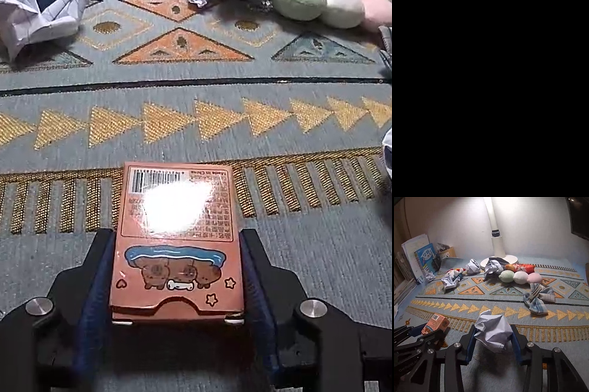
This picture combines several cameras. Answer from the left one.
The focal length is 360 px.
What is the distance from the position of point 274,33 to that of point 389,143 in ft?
0.430

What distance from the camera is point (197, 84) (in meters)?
0.192

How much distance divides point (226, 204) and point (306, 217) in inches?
1.91

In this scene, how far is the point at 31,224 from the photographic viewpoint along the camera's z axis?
5.30 inches

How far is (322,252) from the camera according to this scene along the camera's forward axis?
14.2cm

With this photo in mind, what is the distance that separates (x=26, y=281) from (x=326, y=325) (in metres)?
0.102

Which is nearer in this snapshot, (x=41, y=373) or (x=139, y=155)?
(x=41, y=373)

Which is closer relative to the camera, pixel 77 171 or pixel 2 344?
pixel 2 344

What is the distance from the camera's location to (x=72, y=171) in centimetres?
15.0

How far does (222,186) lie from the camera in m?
0.124

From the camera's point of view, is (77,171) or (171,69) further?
(171,69)

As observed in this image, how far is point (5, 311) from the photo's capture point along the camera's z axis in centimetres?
11.3

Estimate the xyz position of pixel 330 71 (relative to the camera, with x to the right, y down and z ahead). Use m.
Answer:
(0.088, -0.078, 0.215)

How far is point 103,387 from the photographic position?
0.105 meters

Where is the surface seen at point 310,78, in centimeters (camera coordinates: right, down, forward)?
(7.1, -7.0, 20.8)

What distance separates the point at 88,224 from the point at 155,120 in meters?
0.064

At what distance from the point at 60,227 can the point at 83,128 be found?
0.179 feet

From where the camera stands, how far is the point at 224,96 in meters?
0.189

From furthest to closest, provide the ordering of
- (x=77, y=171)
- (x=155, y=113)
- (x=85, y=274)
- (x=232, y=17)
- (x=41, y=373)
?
(x=232, y=17)
(x=155, y=113)
(x=77, y=171)
(x=85, y=274)
(x=41, y=373)

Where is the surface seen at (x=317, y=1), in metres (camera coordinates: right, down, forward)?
(0.089, -0.135, 0.221)

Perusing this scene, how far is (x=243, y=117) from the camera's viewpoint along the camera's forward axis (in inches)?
7.14

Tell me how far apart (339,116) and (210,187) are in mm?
110

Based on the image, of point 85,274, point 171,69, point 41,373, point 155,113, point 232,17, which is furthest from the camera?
point 232,17
